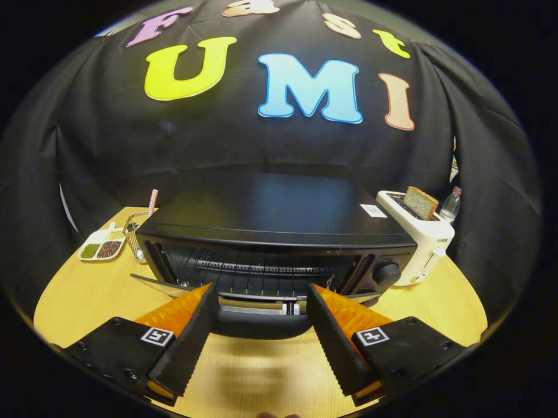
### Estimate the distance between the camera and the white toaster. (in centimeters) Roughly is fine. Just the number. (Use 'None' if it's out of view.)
25

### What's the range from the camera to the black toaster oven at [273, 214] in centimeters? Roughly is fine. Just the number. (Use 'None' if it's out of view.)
22

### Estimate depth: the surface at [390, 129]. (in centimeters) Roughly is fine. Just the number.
55

